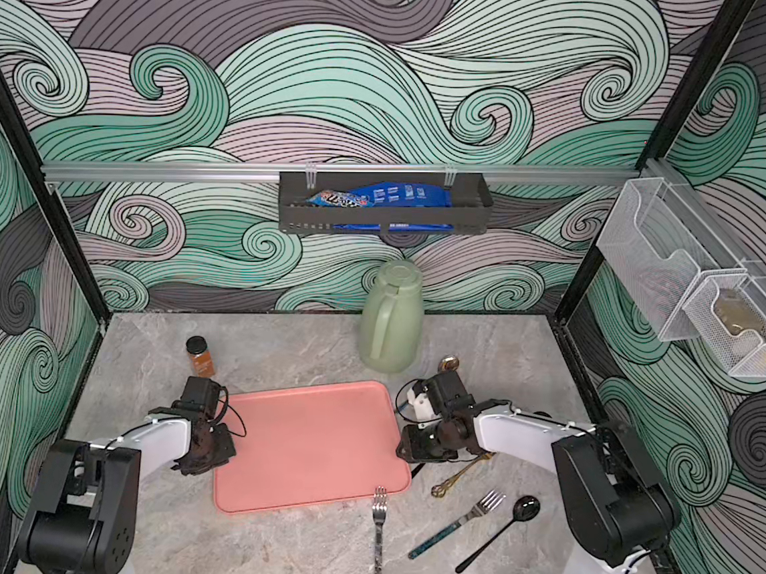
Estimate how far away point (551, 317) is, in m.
1.26
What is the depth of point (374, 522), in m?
0.89
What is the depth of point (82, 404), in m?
1.06
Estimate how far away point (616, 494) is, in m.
0.50
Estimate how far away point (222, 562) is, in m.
0.85
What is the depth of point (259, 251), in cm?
115.0
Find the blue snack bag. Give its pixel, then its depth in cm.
(380, 194), 94.3 cm
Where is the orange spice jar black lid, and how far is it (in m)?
(196, 345), 1.040 m
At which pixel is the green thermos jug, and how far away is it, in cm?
(392, 314), 94.9 cm
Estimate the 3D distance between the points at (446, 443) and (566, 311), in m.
0.65
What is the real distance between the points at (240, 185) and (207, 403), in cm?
48.2
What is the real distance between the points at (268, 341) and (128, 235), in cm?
40.1
